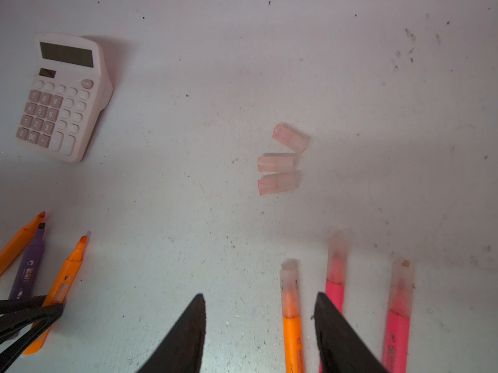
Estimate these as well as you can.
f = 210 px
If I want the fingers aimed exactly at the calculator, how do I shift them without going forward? left: 9.3 in, up: 2.6 in
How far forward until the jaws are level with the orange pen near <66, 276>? 4.2 in
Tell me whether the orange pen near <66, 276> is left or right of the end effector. left
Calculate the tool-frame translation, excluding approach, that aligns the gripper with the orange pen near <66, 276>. left: 8.3 in, down: 4.0 in
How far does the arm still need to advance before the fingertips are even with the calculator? 9.1 in
